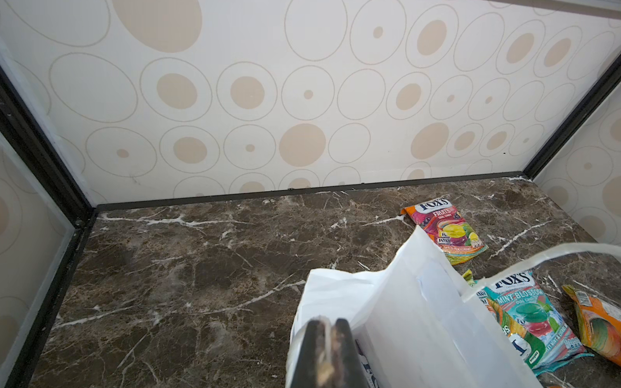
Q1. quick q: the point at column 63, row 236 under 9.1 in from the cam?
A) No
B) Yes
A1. A

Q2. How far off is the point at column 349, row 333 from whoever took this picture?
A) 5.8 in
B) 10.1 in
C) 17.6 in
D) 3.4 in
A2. D

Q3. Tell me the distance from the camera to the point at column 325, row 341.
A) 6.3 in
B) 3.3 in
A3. B

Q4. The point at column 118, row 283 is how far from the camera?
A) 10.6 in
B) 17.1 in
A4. B

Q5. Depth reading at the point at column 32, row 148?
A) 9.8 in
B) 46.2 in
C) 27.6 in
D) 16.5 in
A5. D

